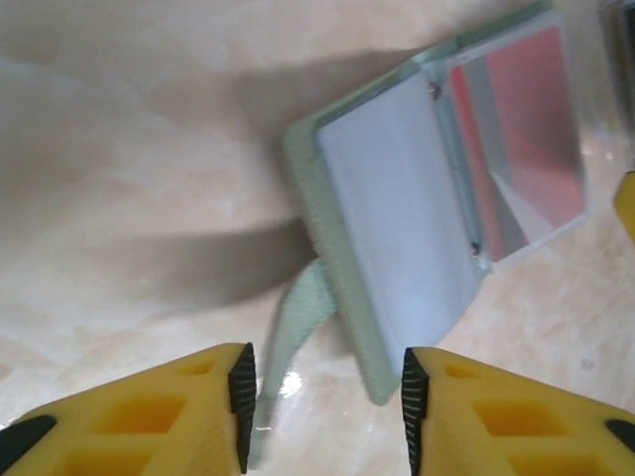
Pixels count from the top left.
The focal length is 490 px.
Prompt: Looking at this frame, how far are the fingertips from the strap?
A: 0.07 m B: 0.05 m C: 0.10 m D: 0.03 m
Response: A

